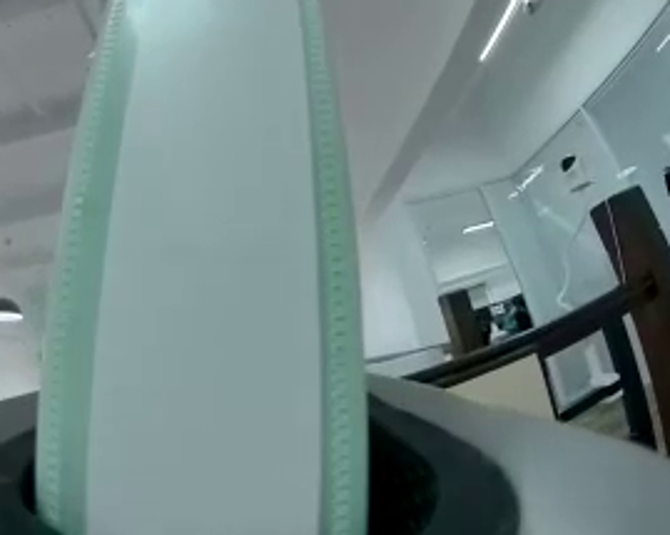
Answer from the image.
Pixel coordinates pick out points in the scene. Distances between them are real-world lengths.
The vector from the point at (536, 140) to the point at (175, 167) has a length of 399.6 cm.
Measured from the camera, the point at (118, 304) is 6.3 cm away.
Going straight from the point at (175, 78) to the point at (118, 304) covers 5.1 cm.
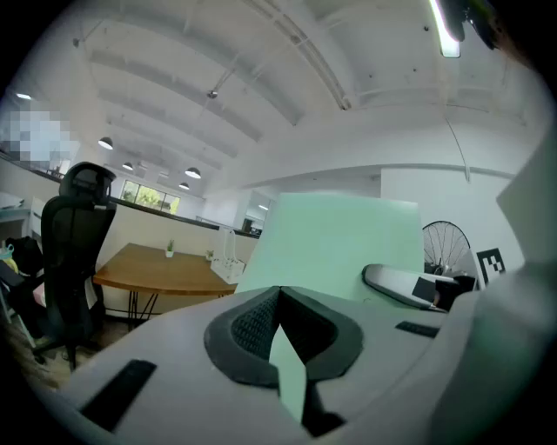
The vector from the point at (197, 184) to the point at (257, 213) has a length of 400.8 cm.
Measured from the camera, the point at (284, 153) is 248.6 cm away.
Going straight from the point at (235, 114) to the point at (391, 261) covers 399.7 cm.
